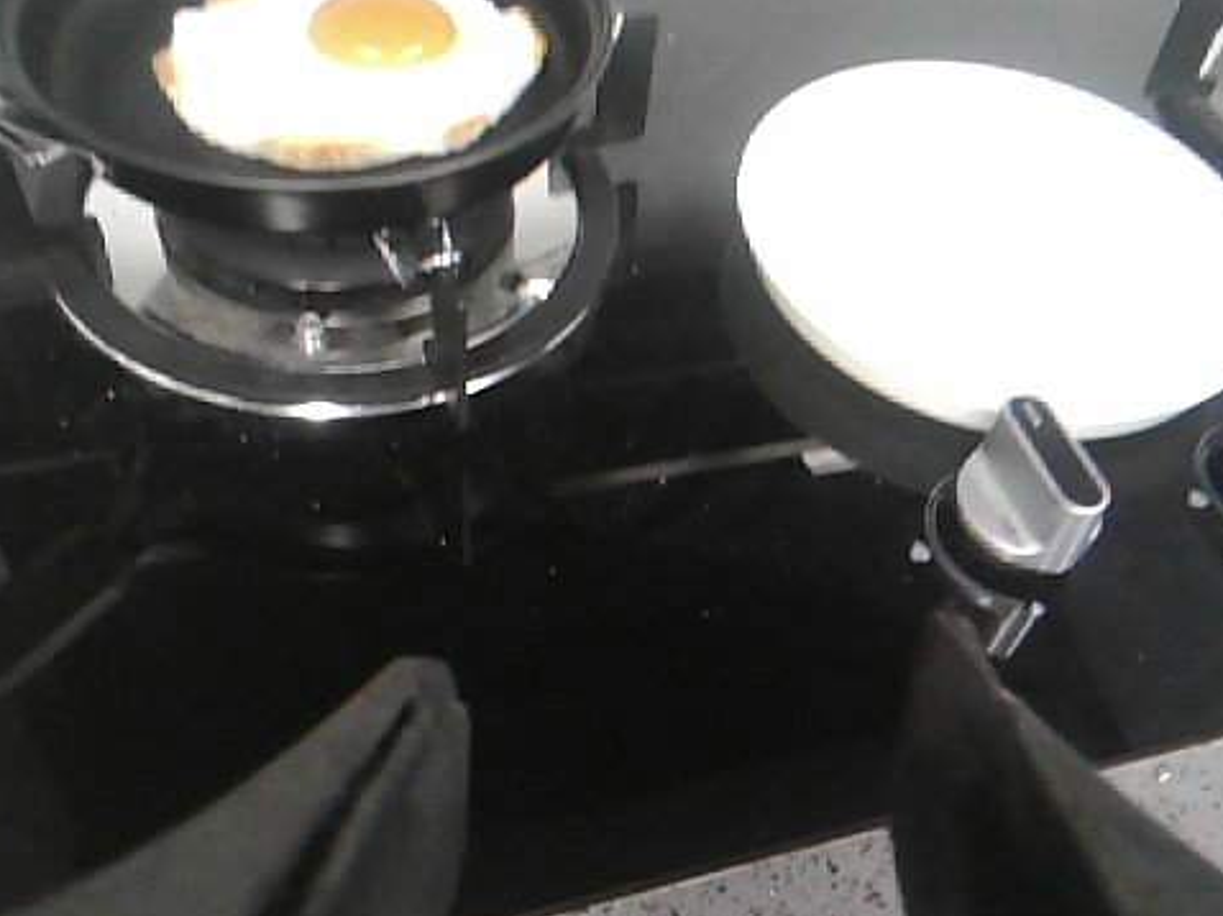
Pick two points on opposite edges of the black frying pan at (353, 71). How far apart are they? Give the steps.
Real size ≈ 14.8 cm
Endpoints: (3, 71), (602, 71)
Apparent size = 602 - 3 = 599 px
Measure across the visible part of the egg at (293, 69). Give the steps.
Real size ≈ 10.3 cm
Endpoints: (154, 69), (538, 69)
Apparent size = 538 - 154 = 384 px
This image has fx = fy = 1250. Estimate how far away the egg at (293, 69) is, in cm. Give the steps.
Distance = focal length × real size / apparent size = 1250 × 10.3 / 384 = 33.5 cm
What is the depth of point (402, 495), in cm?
34.5
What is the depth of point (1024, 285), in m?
0.434
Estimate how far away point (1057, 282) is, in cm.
43.8
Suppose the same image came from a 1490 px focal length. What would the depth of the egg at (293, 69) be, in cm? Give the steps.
Distance = focal length × real size / apparent size = 1490 × 10.3 / 384 = 40.0 cm
